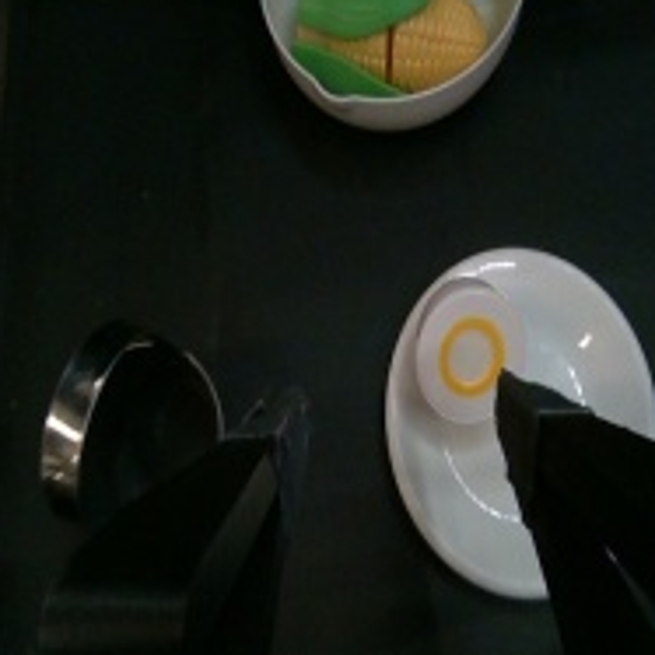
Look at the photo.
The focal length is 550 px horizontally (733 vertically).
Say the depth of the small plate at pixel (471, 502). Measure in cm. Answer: That's 20.1 centimeters.
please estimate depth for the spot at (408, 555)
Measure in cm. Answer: Around 20.0 centimeters.
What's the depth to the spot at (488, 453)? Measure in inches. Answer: Roughly 8.1 inches.
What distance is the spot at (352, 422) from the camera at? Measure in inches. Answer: That's 8.6 inches.
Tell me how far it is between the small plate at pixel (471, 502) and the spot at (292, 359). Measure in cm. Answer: That's roughly 8.3 centimeters.
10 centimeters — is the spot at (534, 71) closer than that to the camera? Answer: No
